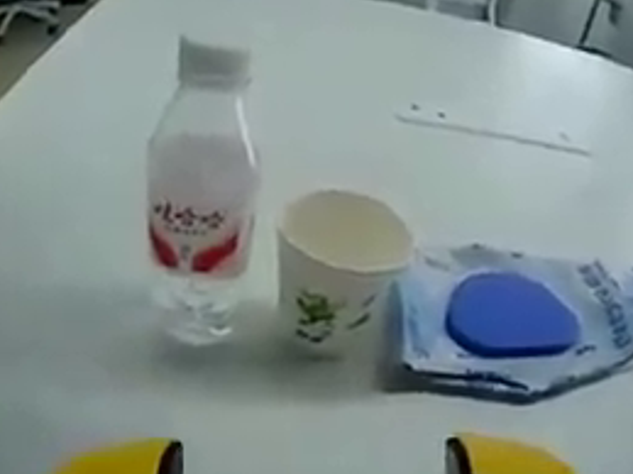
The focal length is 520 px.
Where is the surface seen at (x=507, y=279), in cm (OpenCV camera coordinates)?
(14.5, 3.3, 37.4)

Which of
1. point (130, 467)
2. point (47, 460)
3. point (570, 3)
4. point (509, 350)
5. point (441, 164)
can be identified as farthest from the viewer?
point (570, 3)

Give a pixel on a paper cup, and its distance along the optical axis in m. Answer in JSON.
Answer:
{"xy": [338, 274], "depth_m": 0.256}

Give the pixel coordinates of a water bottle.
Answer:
[199, 211]

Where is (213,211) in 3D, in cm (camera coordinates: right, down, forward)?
(-4.6, -1.1, 22.9)

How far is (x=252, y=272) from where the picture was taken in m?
0.351

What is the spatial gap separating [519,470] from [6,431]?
24.6 centimetres

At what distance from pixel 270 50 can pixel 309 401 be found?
53.6 cm

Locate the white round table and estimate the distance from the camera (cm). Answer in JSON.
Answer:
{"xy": [8, 370], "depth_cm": 24.8}

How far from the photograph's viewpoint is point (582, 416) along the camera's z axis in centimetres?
29.7

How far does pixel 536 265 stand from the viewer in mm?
395

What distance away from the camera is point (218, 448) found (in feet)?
0.810

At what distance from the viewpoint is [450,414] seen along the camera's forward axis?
0.943 feet

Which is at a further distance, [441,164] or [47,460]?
[441,164]

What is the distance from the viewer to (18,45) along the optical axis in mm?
2314

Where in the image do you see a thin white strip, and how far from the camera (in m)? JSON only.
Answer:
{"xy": [490, 135], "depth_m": 0.601}

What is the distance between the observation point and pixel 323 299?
270 mm

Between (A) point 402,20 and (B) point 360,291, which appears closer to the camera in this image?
(B) point 360,291

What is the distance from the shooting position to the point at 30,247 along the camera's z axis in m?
0.322

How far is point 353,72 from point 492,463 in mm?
631

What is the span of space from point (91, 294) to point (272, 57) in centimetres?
45.7
